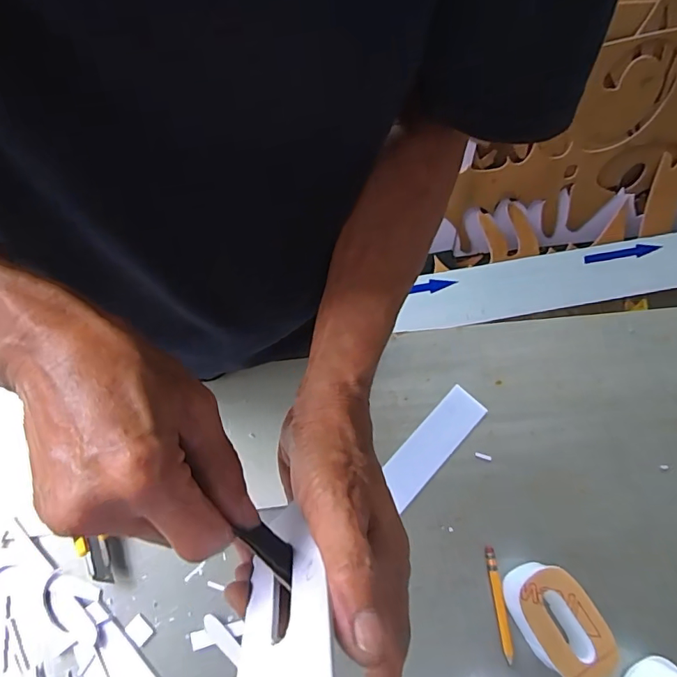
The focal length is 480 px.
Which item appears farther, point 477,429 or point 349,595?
point 477,429

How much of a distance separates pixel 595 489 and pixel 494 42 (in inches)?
15.35

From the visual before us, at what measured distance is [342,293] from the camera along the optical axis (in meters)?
0.291

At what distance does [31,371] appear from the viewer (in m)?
0.196

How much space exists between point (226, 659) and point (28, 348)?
336 millimetres

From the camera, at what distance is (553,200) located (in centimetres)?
127.0

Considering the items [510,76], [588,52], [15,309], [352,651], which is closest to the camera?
[352,651]

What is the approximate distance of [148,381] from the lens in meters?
0.196

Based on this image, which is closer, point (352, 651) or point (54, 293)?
point (352, 651)

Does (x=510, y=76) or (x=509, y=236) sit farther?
(x=509, y=236)

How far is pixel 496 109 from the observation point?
0.929 feet

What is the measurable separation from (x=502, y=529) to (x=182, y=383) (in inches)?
13.89

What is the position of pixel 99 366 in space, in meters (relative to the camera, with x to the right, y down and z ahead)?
(-0.097, 0.011, 0.191)

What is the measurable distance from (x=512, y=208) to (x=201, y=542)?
1.258m

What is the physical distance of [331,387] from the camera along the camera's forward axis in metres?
0.261

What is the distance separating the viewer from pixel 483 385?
1.601 feet

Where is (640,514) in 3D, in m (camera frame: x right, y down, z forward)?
(0.274, 0.161, 0.451)

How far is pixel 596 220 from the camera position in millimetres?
1329

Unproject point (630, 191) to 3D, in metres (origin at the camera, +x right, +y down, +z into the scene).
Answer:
(0.759, -0.384, 1.292)

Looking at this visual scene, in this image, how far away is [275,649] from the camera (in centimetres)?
18.9

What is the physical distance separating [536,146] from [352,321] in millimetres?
1086

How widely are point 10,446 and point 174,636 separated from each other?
23.1 centimetres

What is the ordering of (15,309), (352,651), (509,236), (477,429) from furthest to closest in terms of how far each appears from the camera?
1. (509,236)
2. (477,429)
3. (15,309)
4. (352,651)
